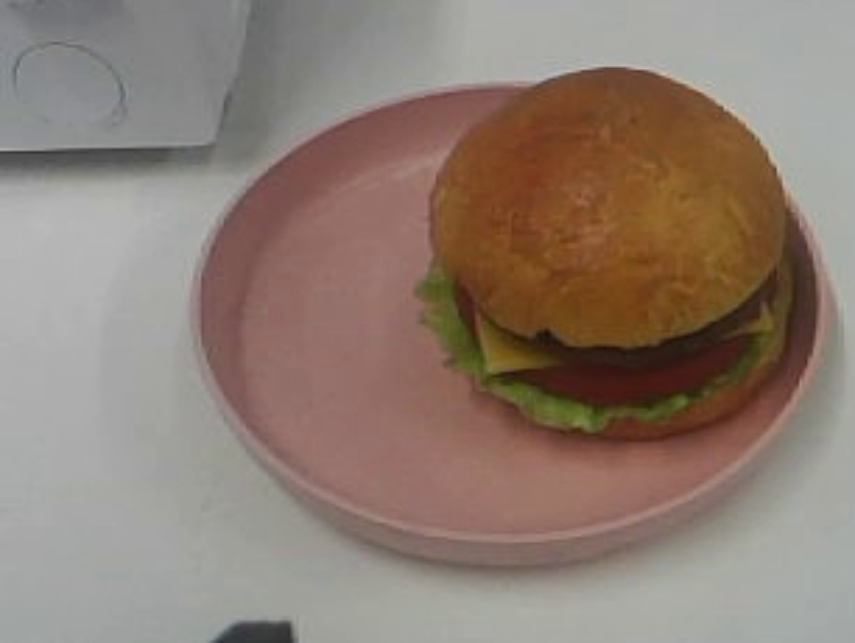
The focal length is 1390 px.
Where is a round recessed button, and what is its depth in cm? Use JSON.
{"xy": [62, 79], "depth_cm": 48.4}
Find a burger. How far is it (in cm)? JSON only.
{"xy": [610, 280], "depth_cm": 39.1}
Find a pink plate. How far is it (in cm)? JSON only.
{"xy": [331, 378], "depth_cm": 45.3}
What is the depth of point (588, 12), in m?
0.600
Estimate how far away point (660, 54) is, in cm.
58.1
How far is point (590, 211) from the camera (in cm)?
39.2
